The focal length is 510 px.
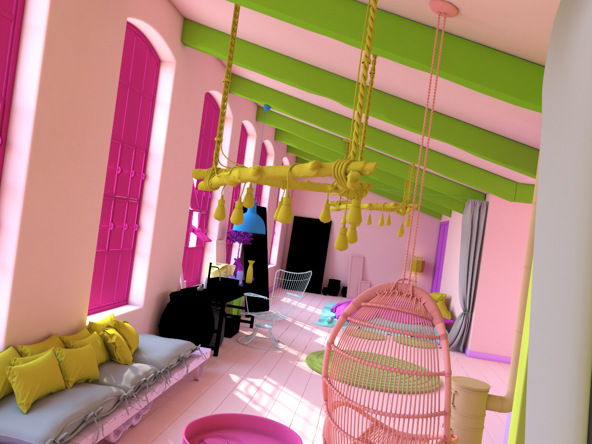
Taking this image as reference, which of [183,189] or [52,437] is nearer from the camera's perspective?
[52,437]

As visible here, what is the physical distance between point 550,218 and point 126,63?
16.0 feet

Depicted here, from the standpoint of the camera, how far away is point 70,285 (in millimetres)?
4414

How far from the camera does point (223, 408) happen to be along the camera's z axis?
199 inches

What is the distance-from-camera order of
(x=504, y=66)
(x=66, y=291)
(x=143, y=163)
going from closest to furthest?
(x=504, y=66)
(x=66, y=291)
(x=143, y=163)

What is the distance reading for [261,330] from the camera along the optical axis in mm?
8889

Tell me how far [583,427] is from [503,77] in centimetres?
281

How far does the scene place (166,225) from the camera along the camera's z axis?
6337mm

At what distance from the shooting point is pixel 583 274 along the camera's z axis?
1343 millimetres

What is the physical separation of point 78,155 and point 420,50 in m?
2.85

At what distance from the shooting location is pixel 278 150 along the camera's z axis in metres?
12.8

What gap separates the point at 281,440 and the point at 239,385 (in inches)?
70.7

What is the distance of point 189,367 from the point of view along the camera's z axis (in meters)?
5.35

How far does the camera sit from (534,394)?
143 centimetres

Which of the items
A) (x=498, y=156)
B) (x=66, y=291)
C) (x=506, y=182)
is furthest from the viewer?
(x=506, y=182)

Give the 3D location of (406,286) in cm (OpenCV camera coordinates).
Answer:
(70, 37, 326)

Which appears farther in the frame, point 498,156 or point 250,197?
point 498,156

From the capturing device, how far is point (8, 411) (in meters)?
3.27

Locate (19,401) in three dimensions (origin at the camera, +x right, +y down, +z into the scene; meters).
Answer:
(-1.76, 1.11, 3.27)

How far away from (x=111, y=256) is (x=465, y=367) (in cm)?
575

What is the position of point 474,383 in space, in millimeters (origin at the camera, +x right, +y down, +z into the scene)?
(1417, 1237, 4075)

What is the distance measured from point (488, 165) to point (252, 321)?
4655mm

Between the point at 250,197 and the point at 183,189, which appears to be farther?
the point at 183,189
